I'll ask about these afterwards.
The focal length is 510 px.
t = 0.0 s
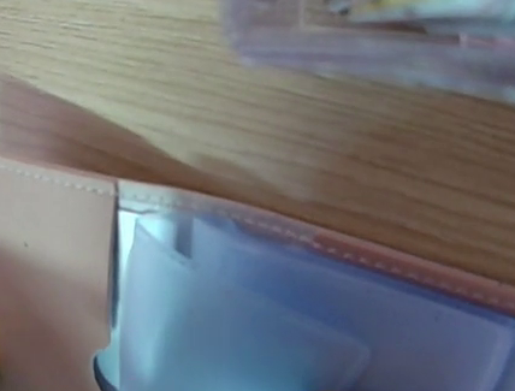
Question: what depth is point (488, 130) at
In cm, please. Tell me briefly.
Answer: Around 7.3cm.

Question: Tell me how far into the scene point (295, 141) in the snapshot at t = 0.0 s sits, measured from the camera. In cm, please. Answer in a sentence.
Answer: It's 9.1cm away.

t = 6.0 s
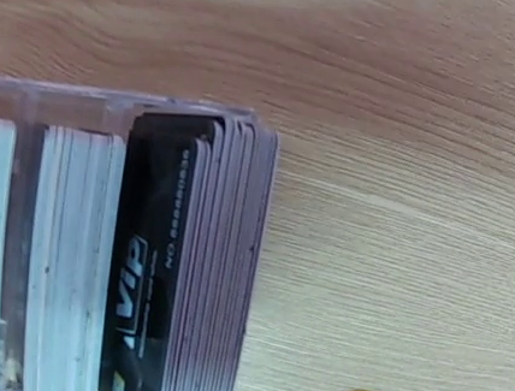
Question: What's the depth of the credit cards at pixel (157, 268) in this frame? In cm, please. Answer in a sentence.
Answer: It's roughly 11.5cm from the lens.

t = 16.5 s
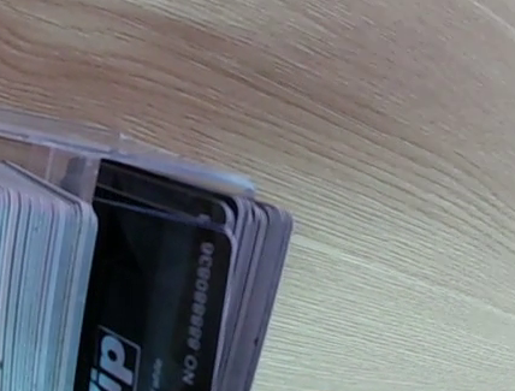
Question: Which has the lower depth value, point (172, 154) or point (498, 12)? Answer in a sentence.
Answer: Point (172, 154) sits closer.

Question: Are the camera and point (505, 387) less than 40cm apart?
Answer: Yep

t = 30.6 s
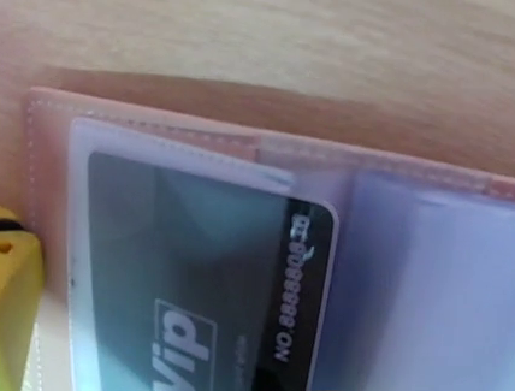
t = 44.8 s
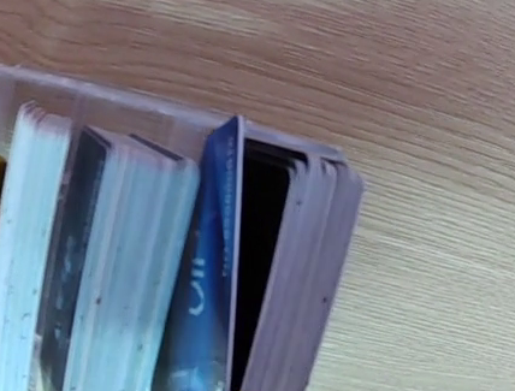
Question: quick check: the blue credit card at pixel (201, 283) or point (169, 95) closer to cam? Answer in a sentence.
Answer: It looks like the blue credit card at pixel (201, 283) is nearer.

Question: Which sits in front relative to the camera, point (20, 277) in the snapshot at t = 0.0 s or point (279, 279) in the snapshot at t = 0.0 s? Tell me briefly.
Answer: Going with point (279, 279) in the snapshot at t = 0.0 s.

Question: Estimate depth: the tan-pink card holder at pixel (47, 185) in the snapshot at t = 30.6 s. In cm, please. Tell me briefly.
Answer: Maybe 11.6cm.

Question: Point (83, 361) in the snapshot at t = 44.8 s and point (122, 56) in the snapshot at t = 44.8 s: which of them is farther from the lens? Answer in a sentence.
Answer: My answer is point (122, 56) in the snapshot at t = 44.8 s.

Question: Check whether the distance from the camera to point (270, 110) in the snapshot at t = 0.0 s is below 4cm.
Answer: Nope

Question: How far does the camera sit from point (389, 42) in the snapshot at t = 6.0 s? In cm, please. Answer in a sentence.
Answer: I'd say 18.4cm.

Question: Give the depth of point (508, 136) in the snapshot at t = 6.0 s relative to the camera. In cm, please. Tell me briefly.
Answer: Approximately 19.0cm.

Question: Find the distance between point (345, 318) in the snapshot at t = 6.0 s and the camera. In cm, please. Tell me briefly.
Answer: Roughly 19.3cm from the viewpoint.

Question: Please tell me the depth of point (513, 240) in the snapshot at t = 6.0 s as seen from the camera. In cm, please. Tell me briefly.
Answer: 19.4cm or so.

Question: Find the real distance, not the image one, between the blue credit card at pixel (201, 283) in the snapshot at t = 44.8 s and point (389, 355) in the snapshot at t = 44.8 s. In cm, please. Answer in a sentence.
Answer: That's roughly 11.3cm.

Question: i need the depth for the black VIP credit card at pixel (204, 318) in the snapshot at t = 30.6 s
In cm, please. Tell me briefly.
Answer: 9.6cm from the camera.

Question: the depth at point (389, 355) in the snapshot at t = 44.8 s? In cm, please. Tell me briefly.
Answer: Depth: 18.5cm.

